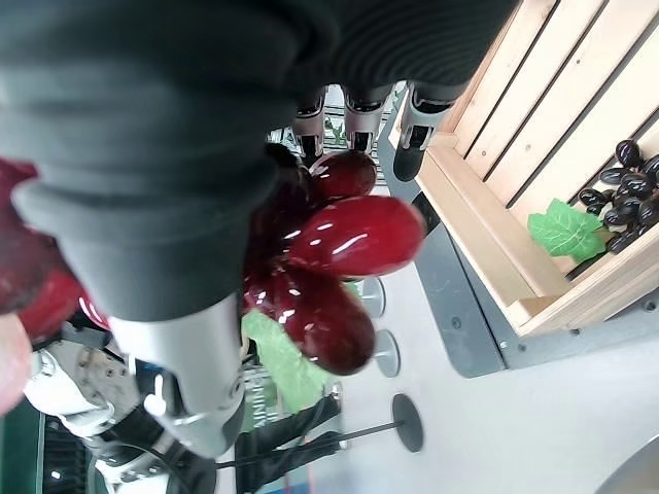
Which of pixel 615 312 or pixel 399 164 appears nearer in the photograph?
pixel 399 164

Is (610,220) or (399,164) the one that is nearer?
(399,164)

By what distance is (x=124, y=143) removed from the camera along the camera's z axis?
4.9 centimetres

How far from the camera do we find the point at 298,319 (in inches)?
4.69

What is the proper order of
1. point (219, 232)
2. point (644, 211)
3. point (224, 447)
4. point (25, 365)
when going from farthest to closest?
point (644, 211)
point (25, 365)
point (224, 447)
point (219, 232)

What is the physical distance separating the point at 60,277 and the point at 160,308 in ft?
0.42

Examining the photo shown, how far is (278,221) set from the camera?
135 millimetres

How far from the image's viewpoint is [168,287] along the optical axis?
0.07 m

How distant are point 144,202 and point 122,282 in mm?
19

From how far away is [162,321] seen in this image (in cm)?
7.0

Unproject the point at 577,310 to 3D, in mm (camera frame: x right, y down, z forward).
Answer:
(281, 52, 350)

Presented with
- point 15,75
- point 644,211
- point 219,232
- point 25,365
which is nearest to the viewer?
point 15,75

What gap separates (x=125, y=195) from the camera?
2.12 inches

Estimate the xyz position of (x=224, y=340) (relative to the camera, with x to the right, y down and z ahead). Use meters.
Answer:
(-0.022, 0.019, 0.081)

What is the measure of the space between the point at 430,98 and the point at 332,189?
0.06 metres

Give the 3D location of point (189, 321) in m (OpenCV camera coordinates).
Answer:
(-0.027, 0.013, 0.072)

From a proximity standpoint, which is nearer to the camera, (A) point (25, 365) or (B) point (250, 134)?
(B) point (250, 134)

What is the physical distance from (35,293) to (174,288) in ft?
0.44

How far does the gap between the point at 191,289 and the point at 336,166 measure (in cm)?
11.3

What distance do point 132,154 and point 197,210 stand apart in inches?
0.51

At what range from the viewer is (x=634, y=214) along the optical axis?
12.55 inches

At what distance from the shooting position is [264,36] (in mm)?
50

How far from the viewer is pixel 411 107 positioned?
0.12 m
